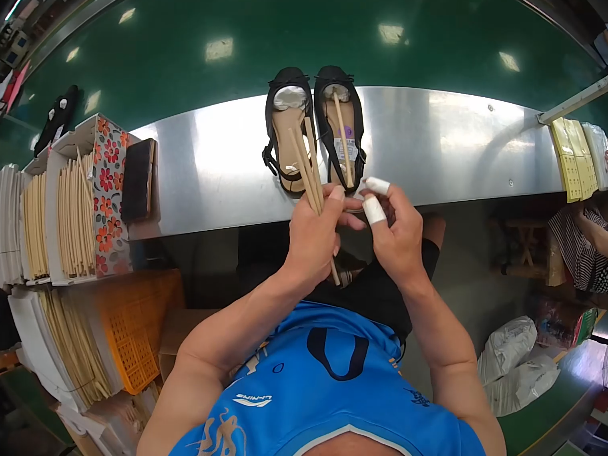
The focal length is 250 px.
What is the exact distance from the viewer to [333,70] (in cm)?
38.4

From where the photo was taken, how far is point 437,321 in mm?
307

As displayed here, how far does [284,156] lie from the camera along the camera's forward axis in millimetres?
387

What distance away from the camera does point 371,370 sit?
1.064ft

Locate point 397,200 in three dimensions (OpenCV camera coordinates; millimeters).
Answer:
(123, -37, 307)

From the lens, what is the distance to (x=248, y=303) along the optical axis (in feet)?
1.004

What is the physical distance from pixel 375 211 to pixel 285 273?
144mm

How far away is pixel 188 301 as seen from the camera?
1212 millimetres

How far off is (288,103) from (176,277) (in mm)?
1094

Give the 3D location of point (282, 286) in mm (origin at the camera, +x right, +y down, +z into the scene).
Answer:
(-27, 73, 300)

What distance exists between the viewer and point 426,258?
61.9cm

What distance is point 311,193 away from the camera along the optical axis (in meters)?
0.331

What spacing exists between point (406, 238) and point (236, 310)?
0.801ft

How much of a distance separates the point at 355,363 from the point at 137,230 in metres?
0.478

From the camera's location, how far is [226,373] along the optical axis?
1.058 feet

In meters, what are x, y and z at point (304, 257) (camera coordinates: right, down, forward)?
(0.001, 0.035, 0.295)

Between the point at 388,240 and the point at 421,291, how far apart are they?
0.087 metres
